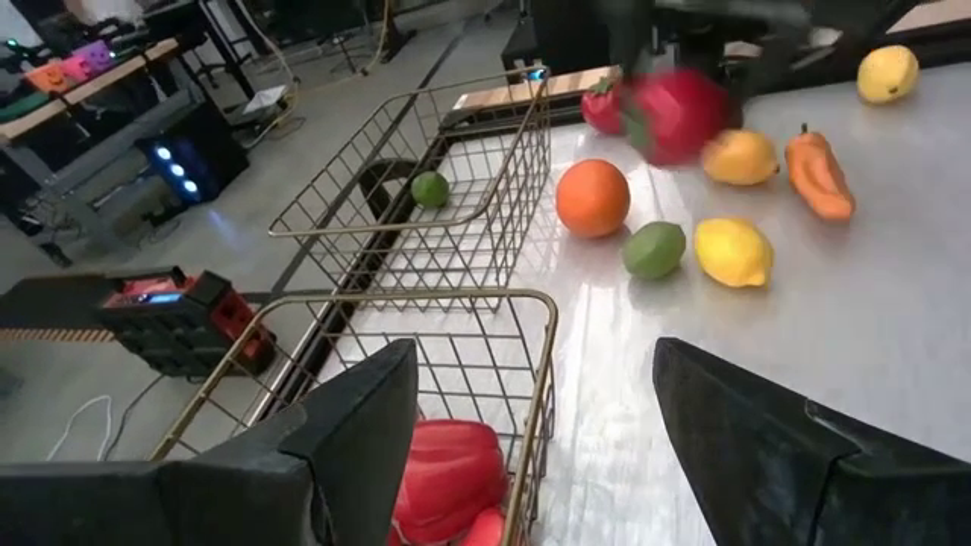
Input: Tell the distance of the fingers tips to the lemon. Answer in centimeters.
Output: 32.7 centimeters
